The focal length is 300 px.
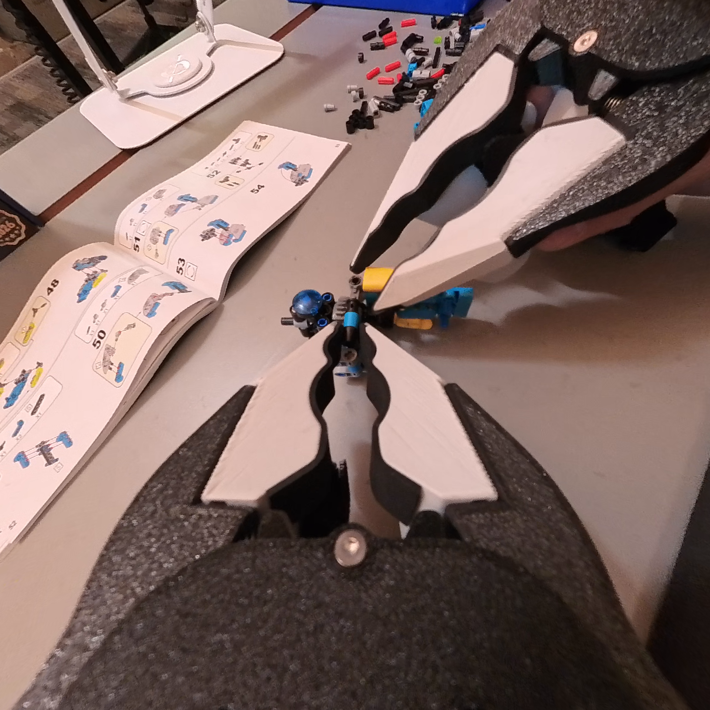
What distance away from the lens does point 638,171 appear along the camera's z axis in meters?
0.09

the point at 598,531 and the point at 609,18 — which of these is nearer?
the point at 609,18

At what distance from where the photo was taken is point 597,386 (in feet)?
0.51

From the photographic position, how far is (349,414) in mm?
168

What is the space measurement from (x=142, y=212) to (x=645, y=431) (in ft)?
1.19

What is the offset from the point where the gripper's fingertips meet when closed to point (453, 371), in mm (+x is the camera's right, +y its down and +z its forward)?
(56, 24, 16)

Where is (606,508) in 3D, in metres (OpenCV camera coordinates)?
(0.112, 0.069, 0.133)

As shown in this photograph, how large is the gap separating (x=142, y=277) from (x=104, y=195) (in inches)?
6.07

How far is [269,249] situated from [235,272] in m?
0.03

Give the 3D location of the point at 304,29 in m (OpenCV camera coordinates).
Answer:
(-0.063, -0.406, 0.371)

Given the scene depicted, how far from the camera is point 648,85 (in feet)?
0.28

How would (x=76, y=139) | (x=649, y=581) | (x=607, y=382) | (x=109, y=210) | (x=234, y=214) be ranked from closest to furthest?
(x=649, y=581), (x=607, y=382), (x=234, y=214), (x=109, y=210), (x=76, y=139)

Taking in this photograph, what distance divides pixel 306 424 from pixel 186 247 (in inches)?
8.10

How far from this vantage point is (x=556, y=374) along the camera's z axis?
160 mm

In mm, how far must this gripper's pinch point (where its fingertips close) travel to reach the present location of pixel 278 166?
201

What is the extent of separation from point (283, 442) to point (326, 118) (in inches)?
12.93

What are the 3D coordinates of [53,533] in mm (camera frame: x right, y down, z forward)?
(-166, 99, 164)

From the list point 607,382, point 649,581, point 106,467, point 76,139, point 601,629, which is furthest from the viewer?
point 76,139

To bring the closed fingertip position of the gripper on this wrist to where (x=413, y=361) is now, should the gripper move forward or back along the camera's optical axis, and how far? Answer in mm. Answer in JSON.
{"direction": "back", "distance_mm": 46}

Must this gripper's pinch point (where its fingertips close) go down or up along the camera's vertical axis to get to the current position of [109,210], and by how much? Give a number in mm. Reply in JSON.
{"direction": "up", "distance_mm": 121}

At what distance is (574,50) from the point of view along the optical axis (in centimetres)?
9.7

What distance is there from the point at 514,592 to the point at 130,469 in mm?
203

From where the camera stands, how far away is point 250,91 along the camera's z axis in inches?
12.93

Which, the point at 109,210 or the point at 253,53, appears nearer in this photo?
the point at 109,210

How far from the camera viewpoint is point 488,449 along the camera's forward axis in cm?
7.4

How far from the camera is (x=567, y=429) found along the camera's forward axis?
149mm

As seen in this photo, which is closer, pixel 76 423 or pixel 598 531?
pixel 598 531
